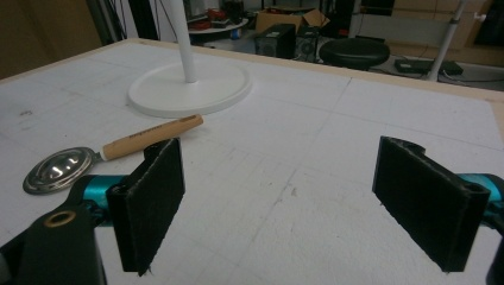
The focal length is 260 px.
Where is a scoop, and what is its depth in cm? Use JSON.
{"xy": [65, 165], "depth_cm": 28.6}
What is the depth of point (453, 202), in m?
0.065
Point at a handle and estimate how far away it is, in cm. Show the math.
Position in the image: (132, 144)
Endpoints: (100, 154), (203, 120)
Apparent size = √((203 − 100)² + (154 − 120)²) = 108 px
Physical size ≈ 12.3 cm
Depth = focal length × physical size / apparent size = 260 × 12.3 / 108 = 29.6 cm
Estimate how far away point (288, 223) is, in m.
0.221
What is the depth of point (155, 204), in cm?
7.7
